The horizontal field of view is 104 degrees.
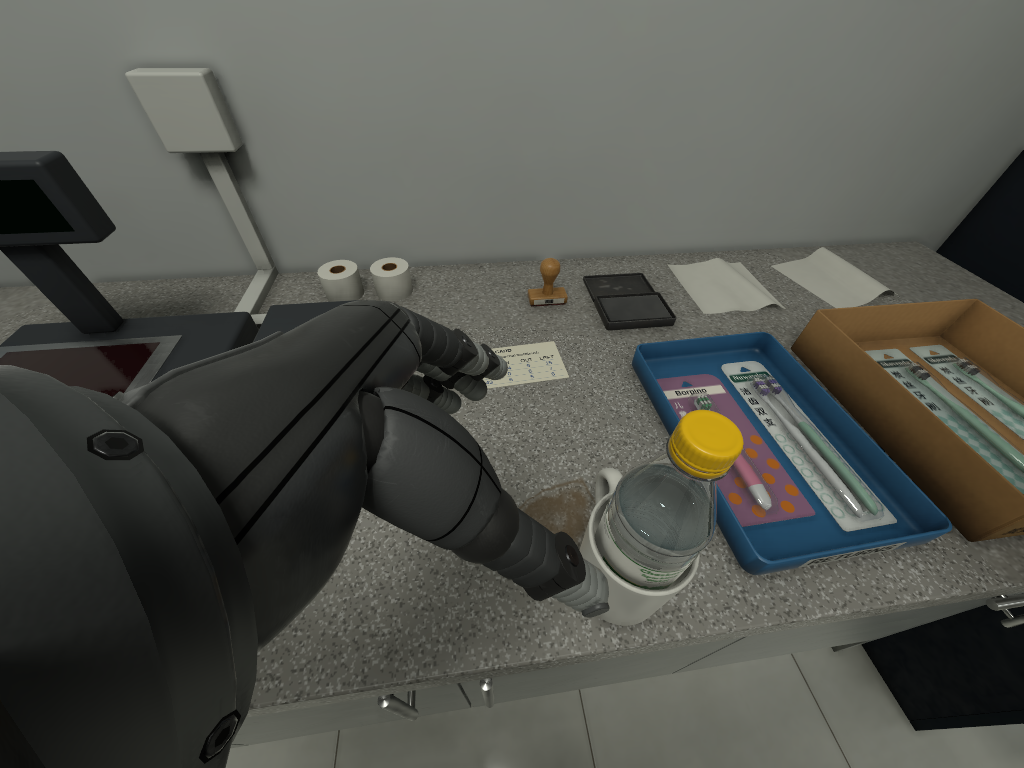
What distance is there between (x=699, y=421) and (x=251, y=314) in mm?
640

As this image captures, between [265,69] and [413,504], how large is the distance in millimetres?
670

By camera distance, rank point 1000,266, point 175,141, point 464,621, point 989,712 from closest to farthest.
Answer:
point 464,621
point 175,141
point 1000,266
point 989,712

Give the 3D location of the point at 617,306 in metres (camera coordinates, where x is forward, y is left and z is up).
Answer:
(0.626, -0.167, 0.122)

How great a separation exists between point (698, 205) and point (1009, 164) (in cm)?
59.7

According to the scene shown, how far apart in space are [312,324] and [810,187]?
92.6 centimetres

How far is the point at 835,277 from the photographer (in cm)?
72.0

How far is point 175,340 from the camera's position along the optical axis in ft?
1.63

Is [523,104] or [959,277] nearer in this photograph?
[523,104]

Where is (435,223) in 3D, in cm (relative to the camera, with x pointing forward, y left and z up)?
(67.5, 13.0, 27.3)

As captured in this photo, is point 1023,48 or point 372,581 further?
point 1023,48

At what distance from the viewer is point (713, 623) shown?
1.105 ft

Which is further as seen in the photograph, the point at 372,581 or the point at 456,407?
the point at 372,581

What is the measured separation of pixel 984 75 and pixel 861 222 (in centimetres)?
23.7

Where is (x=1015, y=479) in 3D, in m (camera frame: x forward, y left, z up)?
(0.434, -0.552, -0.105)

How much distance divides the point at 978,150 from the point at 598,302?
2.494 ft

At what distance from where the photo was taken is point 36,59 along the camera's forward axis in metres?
0.47

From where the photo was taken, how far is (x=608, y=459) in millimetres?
447

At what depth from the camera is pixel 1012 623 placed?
677 millimetres

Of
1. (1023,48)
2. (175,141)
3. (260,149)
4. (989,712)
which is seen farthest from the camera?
(989,712)

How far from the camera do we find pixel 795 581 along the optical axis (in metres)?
0.36

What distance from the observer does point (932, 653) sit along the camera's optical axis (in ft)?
3.06

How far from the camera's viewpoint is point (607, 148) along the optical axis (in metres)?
0.62
